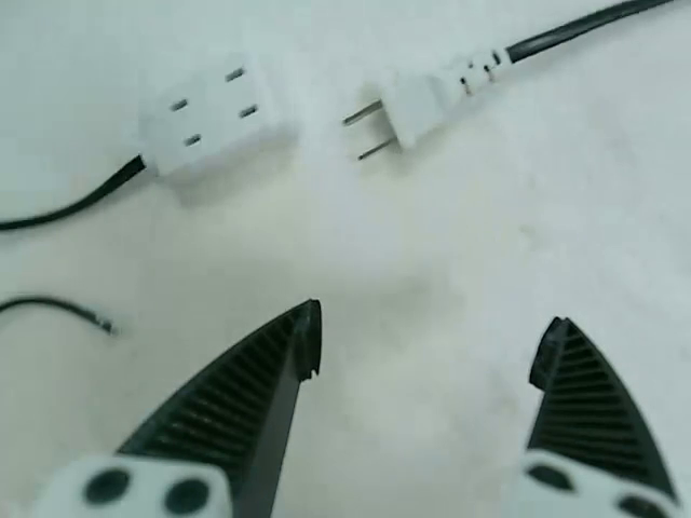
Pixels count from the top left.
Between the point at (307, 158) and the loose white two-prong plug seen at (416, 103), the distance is 4.2cm.
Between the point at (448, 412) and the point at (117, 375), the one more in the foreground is the point at (448, 412).
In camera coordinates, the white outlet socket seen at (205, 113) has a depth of 18.1cm.
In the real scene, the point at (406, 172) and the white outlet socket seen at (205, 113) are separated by 7.7cm, point to point.
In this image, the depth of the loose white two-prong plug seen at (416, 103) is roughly 16.2cm.
